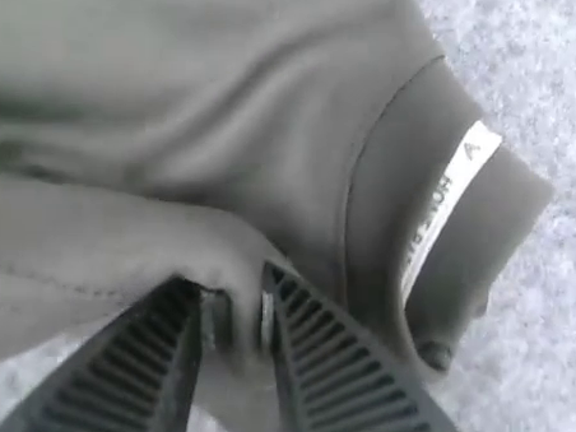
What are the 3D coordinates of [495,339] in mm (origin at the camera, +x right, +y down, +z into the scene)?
(70, 42, 200)

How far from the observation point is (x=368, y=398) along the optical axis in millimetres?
93

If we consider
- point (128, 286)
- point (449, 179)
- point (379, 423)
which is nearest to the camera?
point (379, 423)

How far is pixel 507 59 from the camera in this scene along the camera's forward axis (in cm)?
19.2

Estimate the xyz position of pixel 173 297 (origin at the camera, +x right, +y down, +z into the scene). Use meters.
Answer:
(-0.023, 0.016, 0.116)

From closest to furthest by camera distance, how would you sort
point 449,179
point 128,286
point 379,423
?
1. point 379,423
2. point 128,286
3. point 449,179

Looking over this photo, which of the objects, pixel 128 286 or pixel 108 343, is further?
pixel 128 286

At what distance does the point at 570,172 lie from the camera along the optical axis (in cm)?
20.5

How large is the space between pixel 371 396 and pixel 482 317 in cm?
11.7

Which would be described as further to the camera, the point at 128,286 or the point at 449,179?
the point at 449,179

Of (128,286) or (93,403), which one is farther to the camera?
(128,286)

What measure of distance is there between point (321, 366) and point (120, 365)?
3.4cm

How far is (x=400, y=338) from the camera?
0.16m

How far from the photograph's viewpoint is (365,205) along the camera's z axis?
6.28 inches

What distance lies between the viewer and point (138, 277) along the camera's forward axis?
0.426 feet

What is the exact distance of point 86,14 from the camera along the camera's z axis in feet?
0.45

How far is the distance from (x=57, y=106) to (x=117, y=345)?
66mm

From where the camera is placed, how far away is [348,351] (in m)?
0.10

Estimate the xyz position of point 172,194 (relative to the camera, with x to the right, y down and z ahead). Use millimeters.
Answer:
(-30, -6, 147)

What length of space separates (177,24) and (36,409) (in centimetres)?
9.6

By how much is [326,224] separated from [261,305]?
1.59 inches

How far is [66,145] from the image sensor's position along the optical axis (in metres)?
0.14

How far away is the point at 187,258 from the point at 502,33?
132mm
